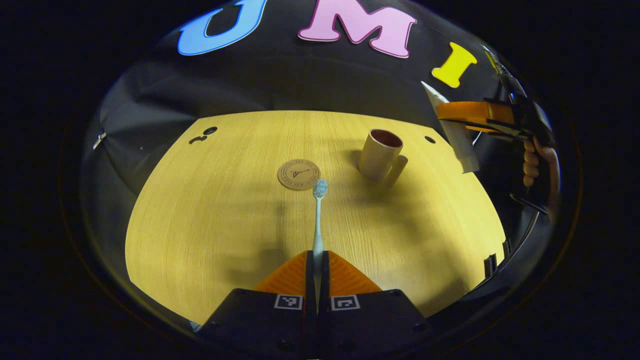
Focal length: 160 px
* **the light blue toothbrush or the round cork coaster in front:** The light blue toothbrush
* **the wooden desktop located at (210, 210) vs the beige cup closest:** The wooden desktop
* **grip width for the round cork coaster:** 9 cm
